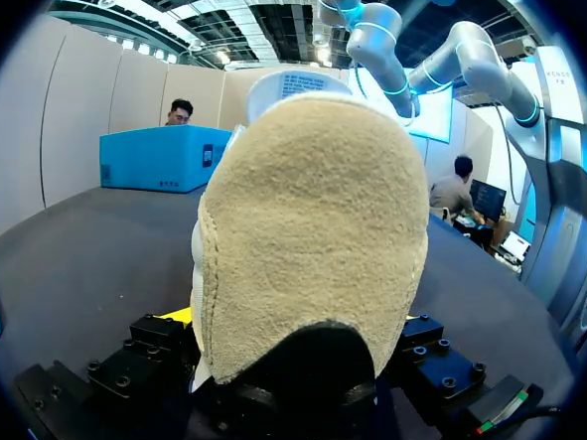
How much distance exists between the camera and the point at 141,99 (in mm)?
1475

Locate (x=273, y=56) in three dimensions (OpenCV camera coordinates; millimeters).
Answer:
(-558, -4993, 4935)

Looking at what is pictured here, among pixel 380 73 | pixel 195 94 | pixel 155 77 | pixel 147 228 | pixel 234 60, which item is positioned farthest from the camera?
pixel 234 60

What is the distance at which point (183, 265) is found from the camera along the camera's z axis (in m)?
0.170

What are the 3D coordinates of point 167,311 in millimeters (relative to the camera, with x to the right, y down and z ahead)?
(-87, 63, 116)

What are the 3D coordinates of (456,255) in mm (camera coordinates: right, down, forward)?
(273, 56, 270)

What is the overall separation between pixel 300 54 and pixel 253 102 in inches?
274.99

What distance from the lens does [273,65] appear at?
16.786 ft

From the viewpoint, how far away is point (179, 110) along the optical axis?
4.574 feet

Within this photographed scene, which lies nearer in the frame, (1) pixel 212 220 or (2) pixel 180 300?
(1) pixel 212 220

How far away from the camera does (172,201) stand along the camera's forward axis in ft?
1.106

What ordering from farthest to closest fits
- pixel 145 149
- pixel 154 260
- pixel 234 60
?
pixel 234 60 → pixel 145 149 → pixel 154 260

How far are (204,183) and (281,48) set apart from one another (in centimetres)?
682.7

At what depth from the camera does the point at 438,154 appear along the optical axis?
62.27 inches

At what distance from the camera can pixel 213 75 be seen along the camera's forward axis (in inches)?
82.78

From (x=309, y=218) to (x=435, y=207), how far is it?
2074 mm

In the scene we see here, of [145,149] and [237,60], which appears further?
[237,60]

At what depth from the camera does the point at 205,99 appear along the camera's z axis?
7.176 ft

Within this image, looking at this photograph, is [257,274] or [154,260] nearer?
[257,274]

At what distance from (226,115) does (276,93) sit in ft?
9.018

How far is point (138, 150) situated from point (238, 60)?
22.704 feet

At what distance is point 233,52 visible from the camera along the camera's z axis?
4.732m

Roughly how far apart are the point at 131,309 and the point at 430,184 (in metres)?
2.207
